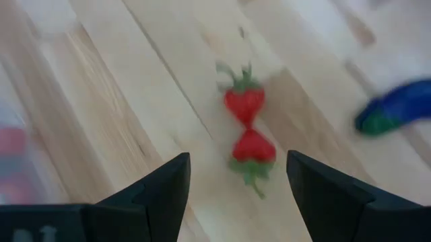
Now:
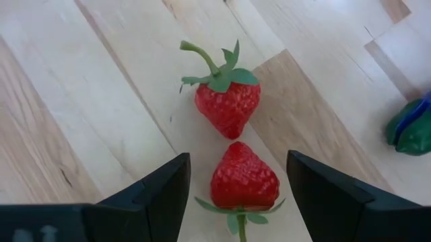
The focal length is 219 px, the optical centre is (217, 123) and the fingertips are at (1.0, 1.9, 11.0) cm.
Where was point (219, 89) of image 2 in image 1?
[239, 94]
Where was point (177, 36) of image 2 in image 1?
[212, 59]
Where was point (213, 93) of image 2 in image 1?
[235, 97]
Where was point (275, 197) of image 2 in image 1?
[272, 158]
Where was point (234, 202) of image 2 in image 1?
[247, 159]
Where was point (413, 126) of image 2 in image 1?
[369, 117]
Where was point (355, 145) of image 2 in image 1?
[334, 133]
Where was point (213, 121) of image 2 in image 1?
[235, 113]
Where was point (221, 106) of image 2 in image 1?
[239, 105]
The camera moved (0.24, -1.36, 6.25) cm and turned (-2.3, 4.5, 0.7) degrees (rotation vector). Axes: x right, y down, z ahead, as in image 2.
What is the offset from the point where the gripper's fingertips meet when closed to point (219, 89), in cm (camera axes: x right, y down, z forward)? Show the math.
Same point in image 1: (239, 94)
Lens distortion: small
Corrected for the turn = (239, 94) rotated by (2.3, -4.5, -0.7) degrees = (221, 85)
Shift in y = 85 - 89 = -4 px, too small to triangulate
Depth by eye ~ 9.3 cm
Right of the camera = (x - centre x) * depth / focal length = (219 - 217) * 9.3 / 219 = 0.1 cm
Down from the camera = (y - centre y) * depth / focal length = (89 - 123) * 9.3 / 219 = -1.4 cm
From the fingertips = (right, down, depth) - fingertips = (0.1, -1.4, 9.3) - (1.0, 1.9, 11.0) = (-0.9, -3.3, -1.7) cm
Is that point where the fingertips would close? no
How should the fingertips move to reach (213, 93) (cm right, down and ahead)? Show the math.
Same point in image 1: (235, 97)
Lens distortion: small
Corrected for the turn = (235, 97) rotated by (2.3, -4.5, -0.7) degrees = (217, 88)
Shift in y = 88 - 93 = -5 px, too small to triangulate
Depth by eye ~ 9.6 cm
Right of the camera = (x - centre x) * depth / focal length = (213 - 217) * 9.6 / 219 = -0.2 cm
Down from the camera = (y - centre y) * depth / focal length = (93 - 123) * 9.6 / 219 = -1.3 cm
From the fingertips = (right, down, depth) - fingertips = (-0.2, -1.3, 9.6) - (1.0, 1.9, 11.0) = (-1.2, -3.2, -1.4) cm
Is that point where the fingertips would close? no
